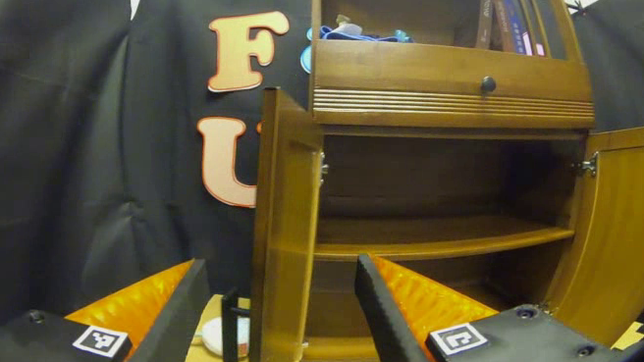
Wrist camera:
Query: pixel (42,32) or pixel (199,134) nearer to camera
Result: pixel (42,32)
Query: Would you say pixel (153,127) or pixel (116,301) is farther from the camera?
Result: pixel (153,127)
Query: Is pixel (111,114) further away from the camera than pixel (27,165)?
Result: yes
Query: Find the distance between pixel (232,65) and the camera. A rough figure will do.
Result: 96 centimeters
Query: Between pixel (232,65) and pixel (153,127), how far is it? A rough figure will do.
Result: 37 centimeters
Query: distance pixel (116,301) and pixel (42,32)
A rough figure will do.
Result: 89 centimeters
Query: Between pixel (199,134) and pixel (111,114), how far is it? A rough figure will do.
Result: 32 centimeters
